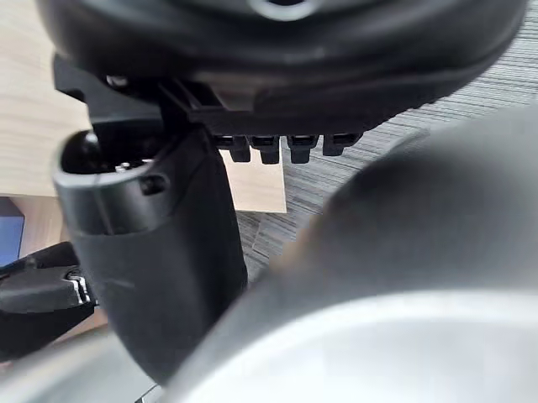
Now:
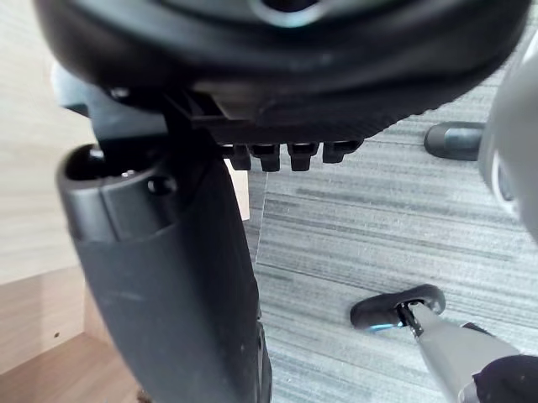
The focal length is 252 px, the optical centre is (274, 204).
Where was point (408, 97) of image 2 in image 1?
on the gripper
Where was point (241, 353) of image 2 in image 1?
on the gripper
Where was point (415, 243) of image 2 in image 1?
hidden
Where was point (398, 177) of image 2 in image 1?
hidden
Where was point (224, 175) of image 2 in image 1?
on the gripper
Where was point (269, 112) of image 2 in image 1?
on the gripper
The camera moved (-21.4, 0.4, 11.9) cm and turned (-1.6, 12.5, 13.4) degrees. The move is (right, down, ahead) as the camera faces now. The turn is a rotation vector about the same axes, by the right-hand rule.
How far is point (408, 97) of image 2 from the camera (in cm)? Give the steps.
Match in image 1: it moves with the camera, so can't triangulate
Estimated depth ~ 5.1 cm
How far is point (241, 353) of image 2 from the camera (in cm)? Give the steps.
Match in image 1: it moves with the camera, so can't triangulate
Estimated depth ~ 6.5 cm
